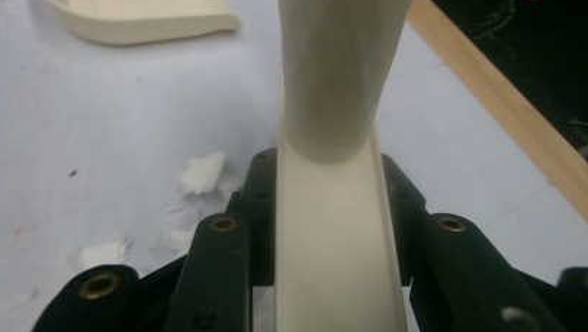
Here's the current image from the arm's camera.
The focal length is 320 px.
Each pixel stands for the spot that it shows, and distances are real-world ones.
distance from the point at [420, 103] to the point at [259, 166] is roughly 0.17 meters
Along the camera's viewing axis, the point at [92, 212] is 0.13 meters out.
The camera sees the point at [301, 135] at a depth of 0.09 meters.
